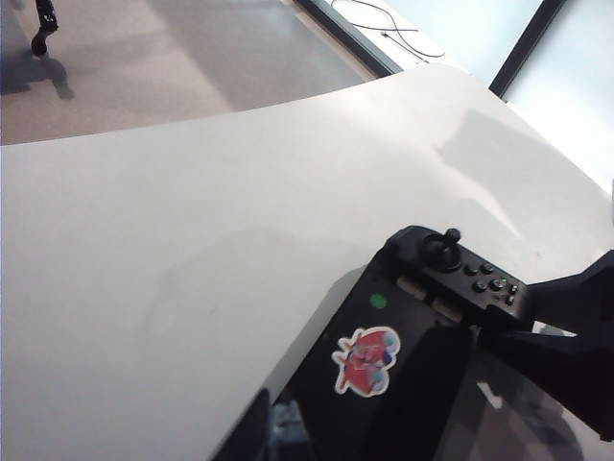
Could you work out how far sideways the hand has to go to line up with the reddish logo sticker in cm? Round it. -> 4 cm right or so.
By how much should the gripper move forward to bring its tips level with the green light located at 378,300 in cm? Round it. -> 16 cm forward.
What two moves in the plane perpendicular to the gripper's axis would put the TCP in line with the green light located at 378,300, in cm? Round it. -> Move 5 cm right and 9 cm down.
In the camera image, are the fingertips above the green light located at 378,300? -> No.
